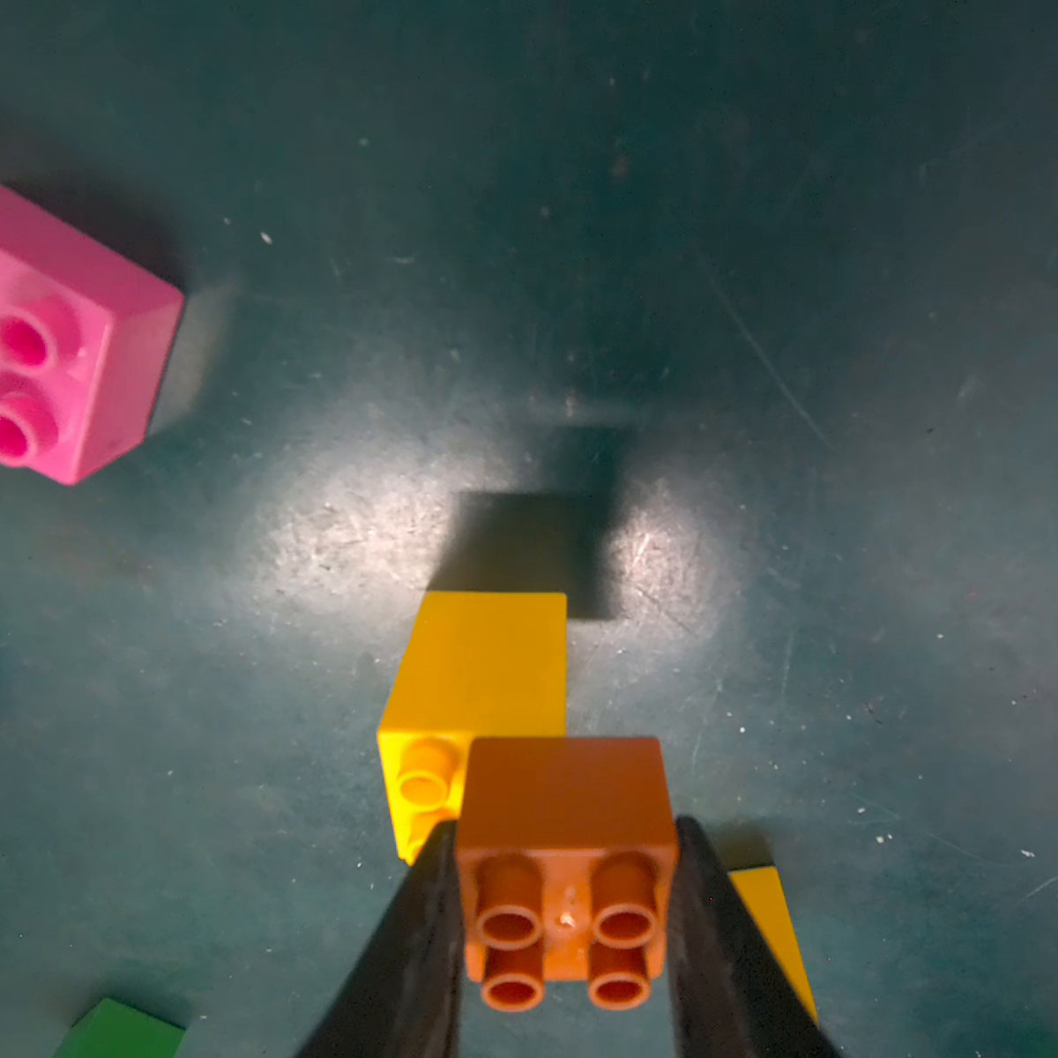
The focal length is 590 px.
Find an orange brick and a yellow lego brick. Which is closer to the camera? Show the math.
Orange brick: at (568, 831), depth ≈ 8.4 cm
Yellow lego brick: at (480, 681), depth ≈ 10.8 cm
Depths: 8.4 < 10.8
Closer to the camera: orange brick
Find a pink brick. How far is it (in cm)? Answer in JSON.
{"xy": [21, 328], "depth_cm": 8.6}
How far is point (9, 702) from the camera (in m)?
0.144
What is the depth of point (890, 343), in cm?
10.3
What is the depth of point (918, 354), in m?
0.104
